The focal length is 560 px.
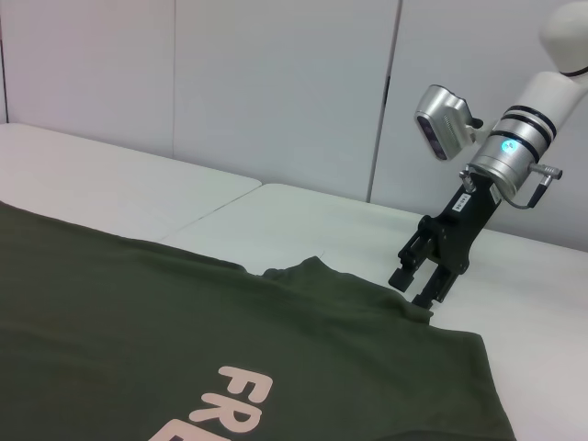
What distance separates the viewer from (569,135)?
31.11 inches

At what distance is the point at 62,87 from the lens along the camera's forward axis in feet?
3.547

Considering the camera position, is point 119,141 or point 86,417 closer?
point 86,417

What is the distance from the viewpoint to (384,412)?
0.434 metres

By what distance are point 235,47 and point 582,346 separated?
0.673 metres

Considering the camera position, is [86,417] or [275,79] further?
[275,79]

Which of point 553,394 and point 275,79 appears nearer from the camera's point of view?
point 553,394

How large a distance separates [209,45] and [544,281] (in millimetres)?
634

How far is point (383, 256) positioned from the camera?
72.6 cm

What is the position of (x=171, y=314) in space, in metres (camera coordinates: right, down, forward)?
(-0.111, 0.086, 0.534)

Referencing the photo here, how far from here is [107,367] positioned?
0.454 metres

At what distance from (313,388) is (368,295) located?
17.0cm

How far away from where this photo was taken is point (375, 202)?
925 millimetres

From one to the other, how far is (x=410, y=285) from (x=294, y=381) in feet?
0.805

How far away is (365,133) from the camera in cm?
89.5

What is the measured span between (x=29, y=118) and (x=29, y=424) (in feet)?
2.913

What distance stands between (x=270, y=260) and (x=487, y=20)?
0.451 m

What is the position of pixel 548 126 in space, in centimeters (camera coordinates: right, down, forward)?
(26.6, -10.0, 57.8)

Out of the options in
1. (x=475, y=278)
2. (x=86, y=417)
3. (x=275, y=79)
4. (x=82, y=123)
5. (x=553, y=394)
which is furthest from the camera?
(x=82, y=123)

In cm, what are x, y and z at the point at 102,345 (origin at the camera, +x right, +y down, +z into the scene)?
(-15.7, 10.3, 47.8)

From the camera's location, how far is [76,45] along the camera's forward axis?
1.041 m

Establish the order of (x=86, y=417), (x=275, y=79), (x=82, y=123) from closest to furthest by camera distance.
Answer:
1. (x=86, y=417)
2. (x=275, y=79)
3. (x=82, y=123)

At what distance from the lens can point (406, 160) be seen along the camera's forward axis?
88.3 centimetres
